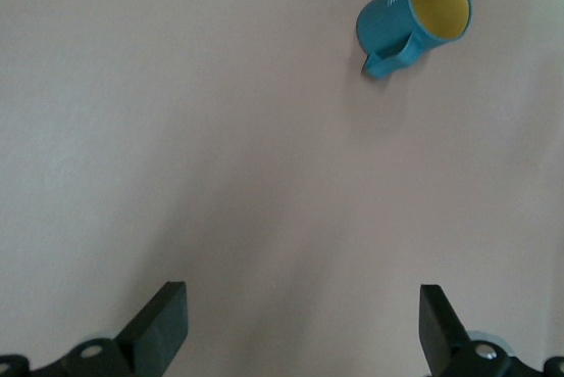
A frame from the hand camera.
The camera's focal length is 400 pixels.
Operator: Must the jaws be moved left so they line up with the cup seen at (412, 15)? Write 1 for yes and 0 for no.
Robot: 0
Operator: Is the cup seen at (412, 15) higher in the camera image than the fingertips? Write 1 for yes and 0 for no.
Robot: 1
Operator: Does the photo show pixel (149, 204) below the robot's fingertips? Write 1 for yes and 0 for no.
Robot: 0
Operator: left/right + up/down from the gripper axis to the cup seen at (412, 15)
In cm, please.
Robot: right: 8.4 / up: 15.8
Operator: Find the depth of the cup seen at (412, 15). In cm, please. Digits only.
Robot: 35.4
